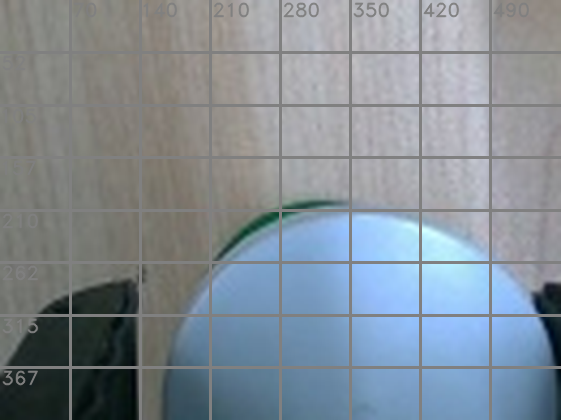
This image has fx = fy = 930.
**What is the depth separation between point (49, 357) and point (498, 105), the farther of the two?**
6.1 cm

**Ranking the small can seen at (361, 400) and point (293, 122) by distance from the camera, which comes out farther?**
point (293, 122)

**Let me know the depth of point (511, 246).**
14.7 cm

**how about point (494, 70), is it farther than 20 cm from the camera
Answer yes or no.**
no

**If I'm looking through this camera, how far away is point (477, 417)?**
8.7 cm

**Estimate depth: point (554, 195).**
14.7 cm

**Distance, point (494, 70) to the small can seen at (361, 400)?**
7.6 cm

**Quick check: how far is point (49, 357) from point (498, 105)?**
8.7 cm

